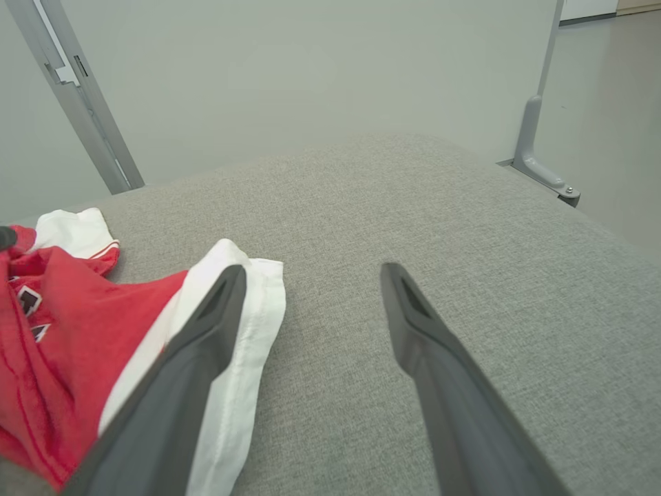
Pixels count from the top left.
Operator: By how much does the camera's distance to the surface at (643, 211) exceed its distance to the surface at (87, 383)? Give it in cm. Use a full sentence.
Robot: How much farther the surface at (643, 211) is than the surface at (87, 383) from the camera: 70.6 centimeters.
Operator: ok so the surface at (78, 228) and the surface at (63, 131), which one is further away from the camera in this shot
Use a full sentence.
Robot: For the surface at (78, 228) versus the surface at (63, 131), the deeper object is the surface at (63, 131).
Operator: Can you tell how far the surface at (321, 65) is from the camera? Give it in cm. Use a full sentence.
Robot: The range from the camera to the surface at (321, 65) is 68.0 centimeters.
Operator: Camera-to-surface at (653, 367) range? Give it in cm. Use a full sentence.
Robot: From where the picture was taken, the surface at (653, 367) is about 18.3 centimeters away.
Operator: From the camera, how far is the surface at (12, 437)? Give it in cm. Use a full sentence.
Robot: The surface at (12, 437) has a depth from the camera of 13.6 centimeters.
